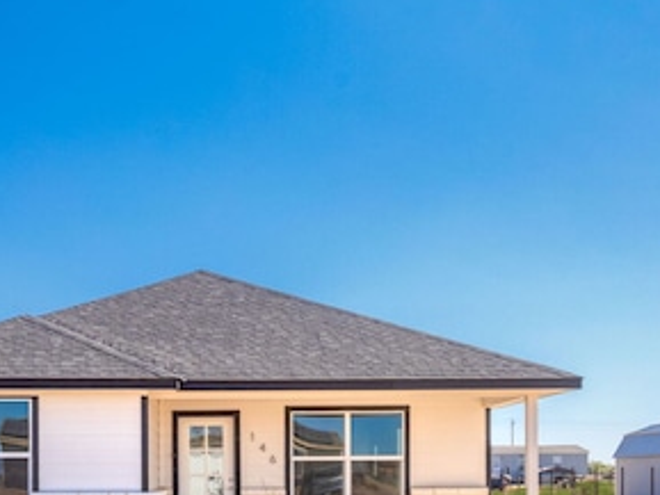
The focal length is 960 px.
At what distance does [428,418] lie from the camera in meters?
15.9

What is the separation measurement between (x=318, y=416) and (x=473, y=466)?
8.84 ft

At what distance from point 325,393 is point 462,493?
128 inches

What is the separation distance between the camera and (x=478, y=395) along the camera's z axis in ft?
52.0

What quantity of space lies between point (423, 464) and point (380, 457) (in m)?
0.72

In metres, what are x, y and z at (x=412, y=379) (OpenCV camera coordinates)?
(1.18, 1.95, 14.23)

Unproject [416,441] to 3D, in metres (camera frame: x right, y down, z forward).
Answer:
(1.40, 3.19, 15.86)

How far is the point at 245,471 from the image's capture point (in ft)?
50.9

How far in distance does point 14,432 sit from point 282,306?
6386 millimetres

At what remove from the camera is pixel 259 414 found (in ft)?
51.4

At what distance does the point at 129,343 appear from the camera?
1574 centimetres

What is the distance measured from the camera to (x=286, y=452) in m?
15.6

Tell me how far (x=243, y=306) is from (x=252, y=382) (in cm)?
429

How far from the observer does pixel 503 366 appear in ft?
48.7

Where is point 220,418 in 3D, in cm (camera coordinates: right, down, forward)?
(-180, 283, 1564)

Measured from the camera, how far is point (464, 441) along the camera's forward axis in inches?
633

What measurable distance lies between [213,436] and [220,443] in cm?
16

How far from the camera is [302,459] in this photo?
15.6m
